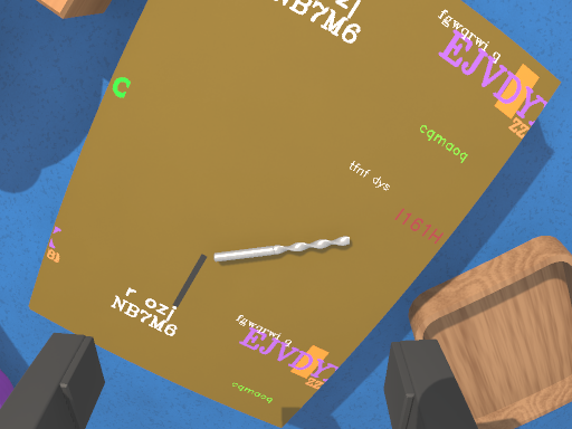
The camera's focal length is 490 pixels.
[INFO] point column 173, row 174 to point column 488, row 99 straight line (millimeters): 115
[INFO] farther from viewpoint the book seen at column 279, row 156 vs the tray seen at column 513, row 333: tray
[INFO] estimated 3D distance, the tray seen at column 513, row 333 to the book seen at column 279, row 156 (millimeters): 162
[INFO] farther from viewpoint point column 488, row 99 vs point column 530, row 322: point column 530, row 322
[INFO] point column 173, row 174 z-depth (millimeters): 172
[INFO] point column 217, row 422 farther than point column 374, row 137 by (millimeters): 107
